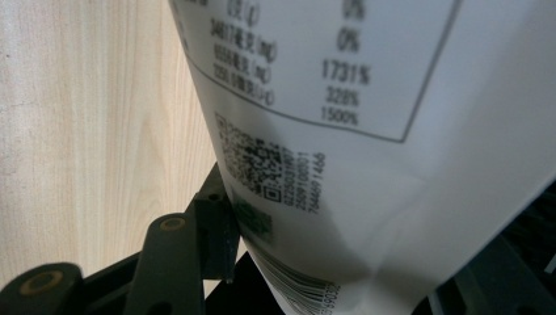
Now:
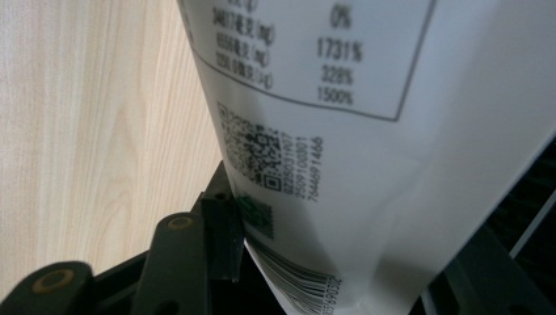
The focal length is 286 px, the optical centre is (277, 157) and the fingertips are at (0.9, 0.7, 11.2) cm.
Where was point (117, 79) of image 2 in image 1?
[139, 91]
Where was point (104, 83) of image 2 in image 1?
[127, 96]
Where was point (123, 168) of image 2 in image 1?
[152, 178]
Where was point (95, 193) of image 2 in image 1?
[127, 205]
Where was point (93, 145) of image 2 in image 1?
[122, 158]
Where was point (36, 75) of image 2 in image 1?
[63, 95]
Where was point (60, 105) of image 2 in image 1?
[88, 122]
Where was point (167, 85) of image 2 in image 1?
[187, 93]
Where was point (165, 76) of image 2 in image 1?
[185, 84]
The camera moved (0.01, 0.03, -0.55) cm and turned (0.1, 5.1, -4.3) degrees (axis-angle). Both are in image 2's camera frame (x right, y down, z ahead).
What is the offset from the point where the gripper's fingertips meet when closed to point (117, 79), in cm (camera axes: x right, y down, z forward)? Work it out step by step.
In image 1: (139, 91)
Lens distortion: small
With the camera's turn undone = (139, 91) rotated by (-0.1, -5.1, 4.3) degrees = (112, 77)
Parallax in x = 112 − 117 = -5 px, too small to triangulate
Depth ≈ 19.0 cm
Right of the camera = (x − centre x) × depth ÷ focal length = (117 − 277) × 19.0 ÷ 286 = -10.6 cm
Down from the camera = (y − centre y) × depth ÷ focal length = (79 − 157) × 19.0 ÷ 286 = -5.2 cm
Offset = (right, down, depth) − fingertips = (-10.6, -5.2, 19.0) − (0.9, 0.7, 11.2) = (-11.5, -5.9, 7.8) cm
Between the fingers? no
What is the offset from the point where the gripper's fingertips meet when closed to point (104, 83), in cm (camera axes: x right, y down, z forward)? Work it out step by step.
In image 1: (127, 96)
Lens distortion: small
With the camera's turn undone = (127, 96) rotated by (-0.1, -5.1, 4.3) degrees = (98, 81)
Parallax in x = 98 − 104 = -6 px, too small to triangulate
Depth ≈ 18.2 cm
Right of the camera = (x − centre x) × depth ÷ focal length = (104 − 277) × 18.2 ÷ 286 = -11.0 cm
Down from the camera = (y − centre y) × depth ÷ focal length = (83 − 157) × 18.2 ÷ 286 = -4.7 cm
Offset = (right, down, depth) − fingertips = (-11.0, -4.7, 18.2) − (0.9, 0.7, 11.2) = (-11.9, -5.4, 7.0) cm
Between the fingers? no
